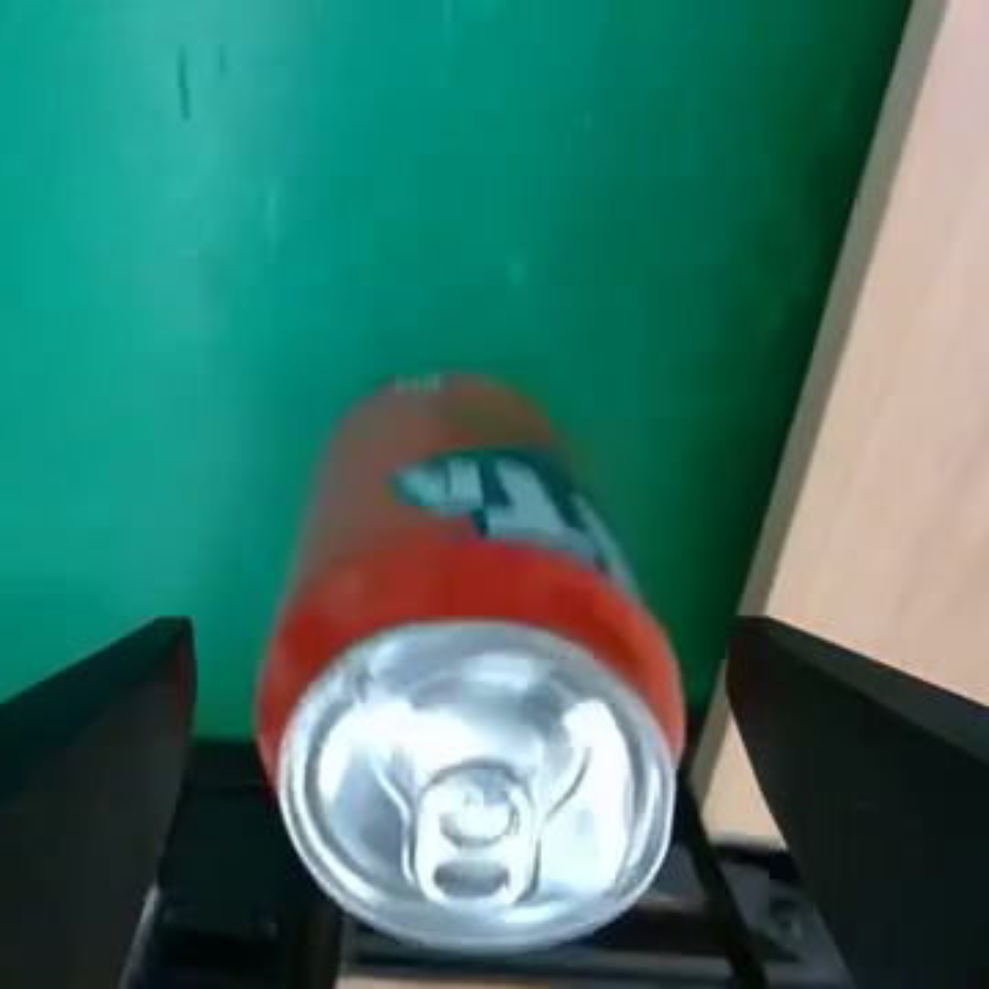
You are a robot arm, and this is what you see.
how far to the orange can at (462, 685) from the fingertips Distance is 19 mm.
